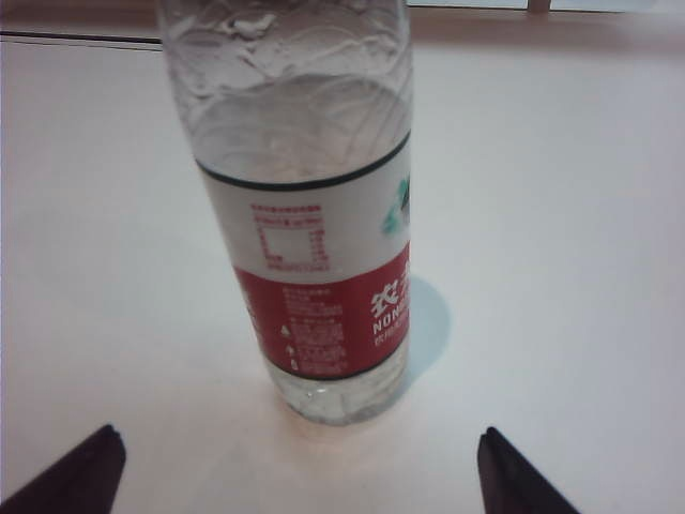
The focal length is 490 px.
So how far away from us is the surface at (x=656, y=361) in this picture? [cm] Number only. 22.3
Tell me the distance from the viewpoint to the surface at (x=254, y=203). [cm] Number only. 13.4
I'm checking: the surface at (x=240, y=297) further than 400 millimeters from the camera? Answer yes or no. no
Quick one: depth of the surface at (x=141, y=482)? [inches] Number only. 8.0
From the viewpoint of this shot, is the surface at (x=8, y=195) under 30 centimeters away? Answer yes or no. no
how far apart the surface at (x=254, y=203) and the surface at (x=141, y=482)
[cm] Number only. 14.2
